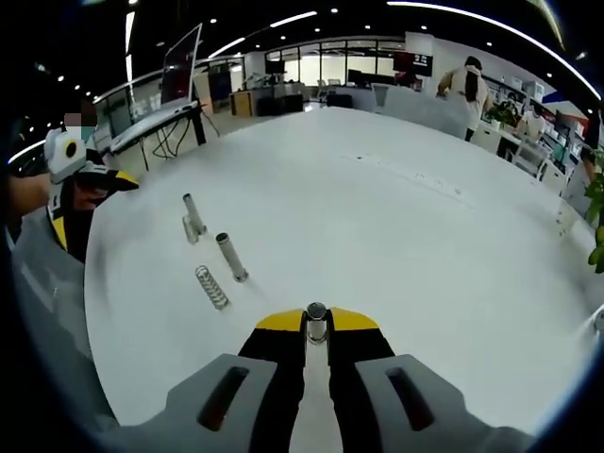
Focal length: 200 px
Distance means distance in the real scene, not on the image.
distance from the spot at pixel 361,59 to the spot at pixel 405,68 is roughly 254 centimetres
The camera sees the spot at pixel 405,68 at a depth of 230 centimetres.
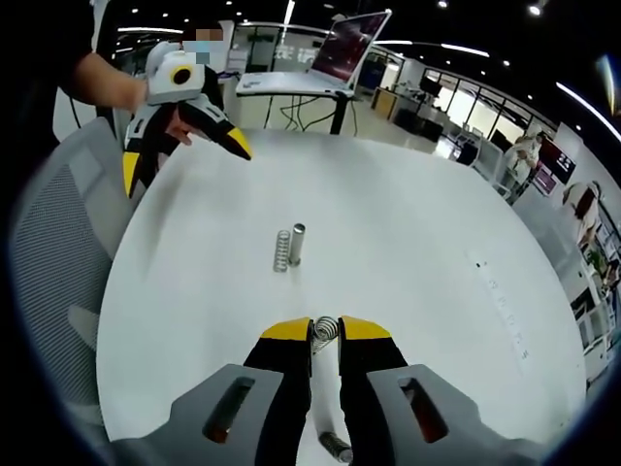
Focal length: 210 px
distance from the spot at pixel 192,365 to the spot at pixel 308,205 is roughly 26 centimetres
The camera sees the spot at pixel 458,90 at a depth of 379 centimetres.
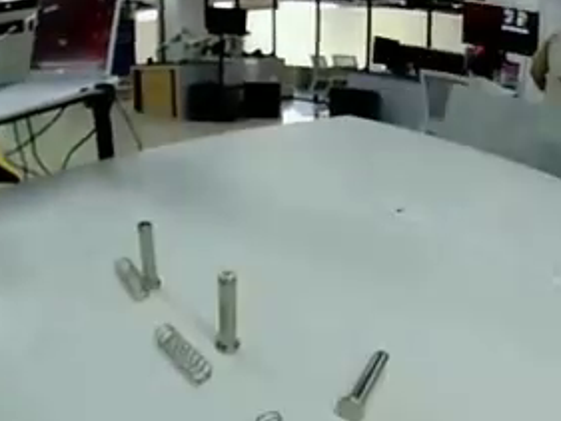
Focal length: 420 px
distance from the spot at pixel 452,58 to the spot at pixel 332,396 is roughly 550 centimetres
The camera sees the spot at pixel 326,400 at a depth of 23 centimetres.
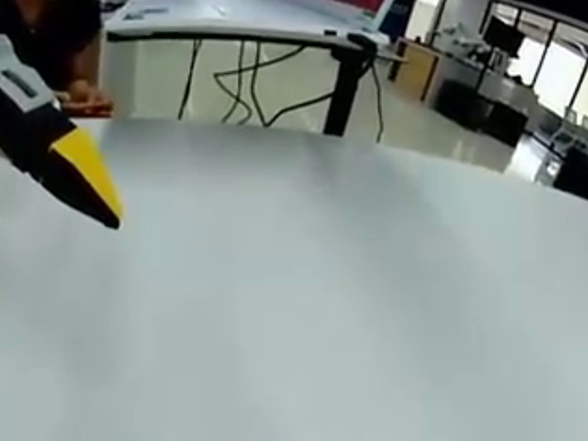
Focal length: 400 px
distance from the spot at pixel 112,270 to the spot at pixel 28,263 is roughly 6 centimetres
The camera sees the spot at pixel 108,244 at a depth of 25 centimetres.
